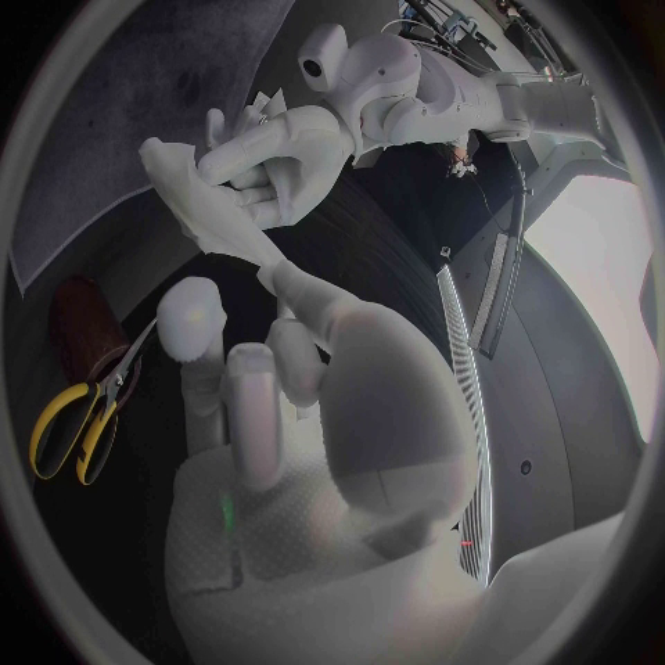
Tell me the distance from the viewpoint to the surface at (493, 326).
about 0.480 metres

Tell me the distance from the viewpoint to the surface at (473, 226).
about 1.999 metres

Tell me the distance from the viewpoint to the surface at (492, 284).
about 0.503 metres

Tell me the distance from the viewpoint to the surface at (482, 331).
about 0.522 metres

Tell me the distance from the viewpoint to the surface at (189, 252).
about 0.275 metres

